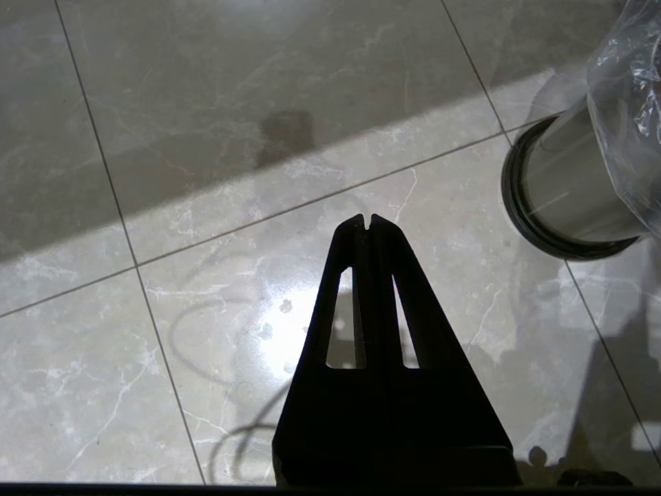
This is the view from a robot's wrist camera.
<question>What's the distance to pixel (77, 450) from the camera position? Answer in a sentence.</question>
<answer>Along the camera's viewing axis, pixel (77, 450) is 61.8 centimeters out.</answer>
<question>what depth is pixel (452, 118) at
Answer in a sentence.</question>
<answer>Pixel (452, 118) is at a depth of 72.7 centimeters.</answer>
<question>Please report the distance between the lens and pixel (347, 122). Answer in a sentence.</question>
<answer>Pixel (347, 122) lies at roughly 72.3 centimeters from the camera.</answer>
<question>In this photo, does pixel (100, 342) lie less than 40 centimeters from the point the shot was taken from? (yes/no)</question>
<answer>No</answer>
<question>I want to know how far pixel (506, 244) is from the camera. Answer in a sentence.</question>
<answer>Seen from the camera, pixel (506, 244) lies at a depth of 68.5 centimeters.</answer>
